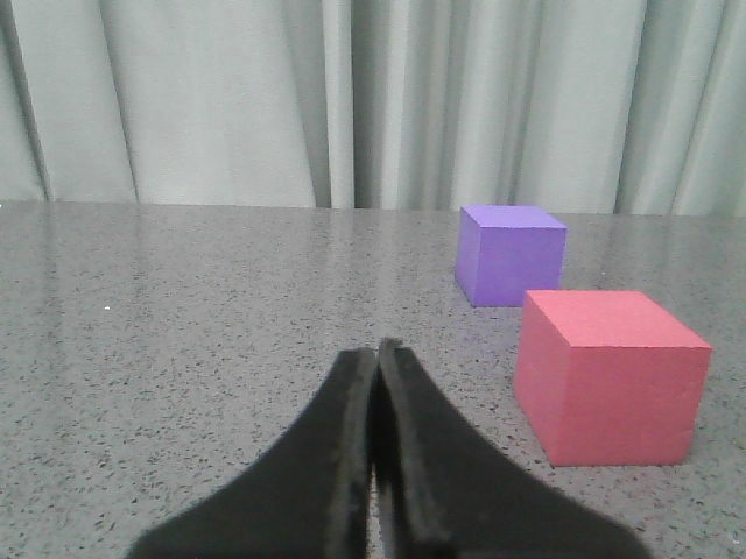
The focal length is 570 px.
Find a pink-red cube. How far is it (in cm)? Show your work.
Pixel: (612, 372)
Edge pixels: (515, 377), (704, 380)
Size in the image = √((704 - 515)² + (380 - 377)²) = 189 px
Actual size ≈ 8.5 cm
Depth = focal length × actual size / size in the image = 570 × 8.5 / 189 = 25.6 cm
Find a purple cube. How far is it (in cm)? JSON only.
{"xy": [511, 245], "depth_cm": 39.4}
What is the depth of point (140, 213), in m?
0.609
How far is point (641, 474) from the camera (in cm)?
24.8
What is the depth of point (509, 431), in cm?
27.2
